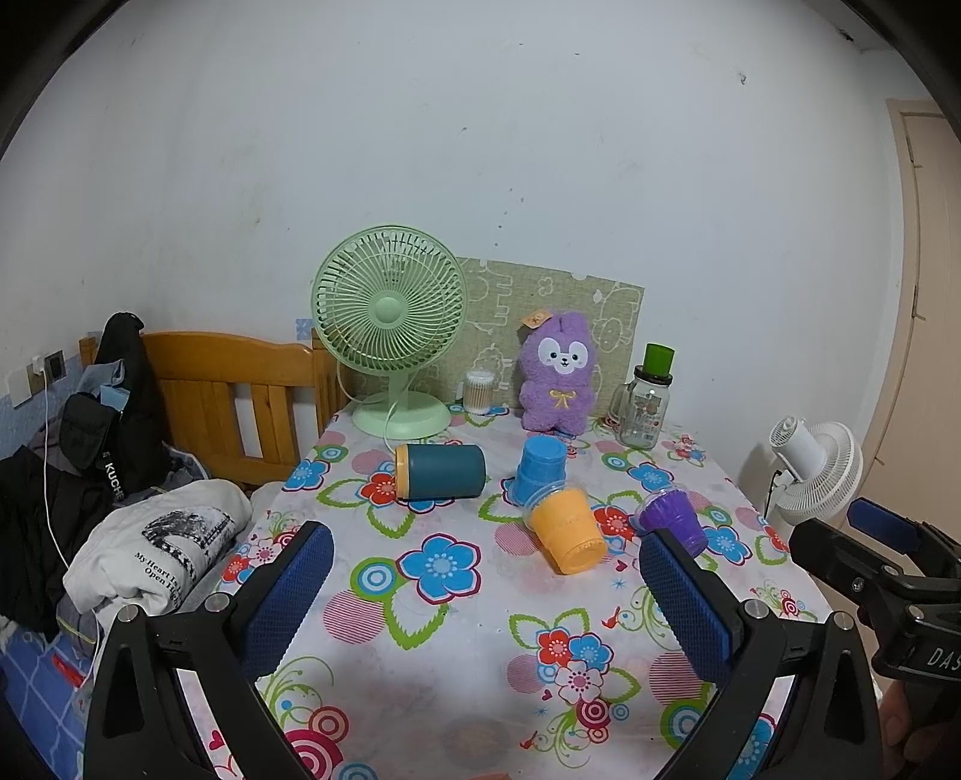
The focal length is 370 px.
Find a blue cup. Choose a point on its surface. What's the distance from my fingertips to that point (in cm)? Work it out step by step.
Where the fingertips would meet: at (483, 515), depth ≈ 13.1 cm
Blue cup: at (539, 470), depth ≈ 42.1 cm
Forward = object depth - fingertip depth = 42.1 - 13.1 = 29.0 cm
Right of the fingertips ≈ 6.5 cm
Down from the fingertips ≈ 2.4 cm
Total distance = √(forward² + right² + down²) = √(29.0² + 6.5² + 2.4²) = 29.8 cm
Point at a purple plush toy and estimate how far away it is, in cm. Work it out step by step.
Location: (559, 381)
Edge pixels: (521, 375), (592, 375)
Size in the image = 592 - 521 = 71 px
True size ≈ 12.8 cm
Distance from the camera = focal length · true size / size in the image = 370 · 12.8 / 71 = 66.7 cm
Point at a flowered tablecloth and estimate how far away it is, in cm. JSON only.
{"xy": [457, 648], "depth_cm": 26.4}
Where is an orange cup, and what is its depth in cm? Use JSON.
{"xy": [568, 530], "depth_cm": 34.4}
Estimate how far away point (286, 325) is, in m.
0.660
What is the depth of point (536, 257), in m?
0.632
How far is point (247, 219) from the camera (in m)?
0.561
